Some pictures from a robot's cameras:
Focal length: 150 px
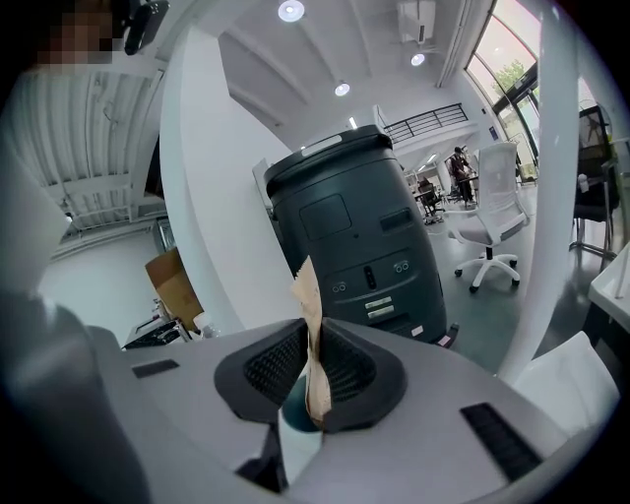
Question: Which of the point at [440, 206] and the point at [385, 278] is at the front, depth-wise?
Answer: the point at [385, 278]

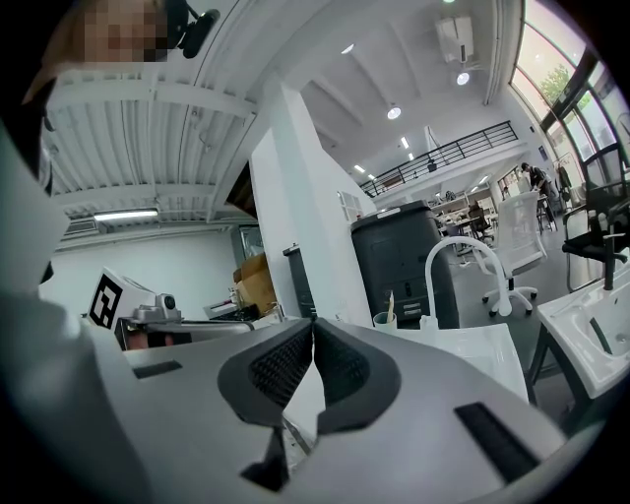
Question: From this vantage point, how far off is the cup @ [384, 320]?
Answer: approximately 19.1 inches

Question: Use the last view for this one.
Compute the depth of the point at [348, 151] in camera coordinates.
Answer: approximately 205.1 inches

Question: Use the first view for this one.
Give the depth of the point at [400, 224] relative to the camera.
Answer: approximately 17.5 inches

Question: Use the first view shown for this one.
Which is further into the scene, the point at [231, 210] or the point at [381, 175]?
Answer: the point at [381, 175]

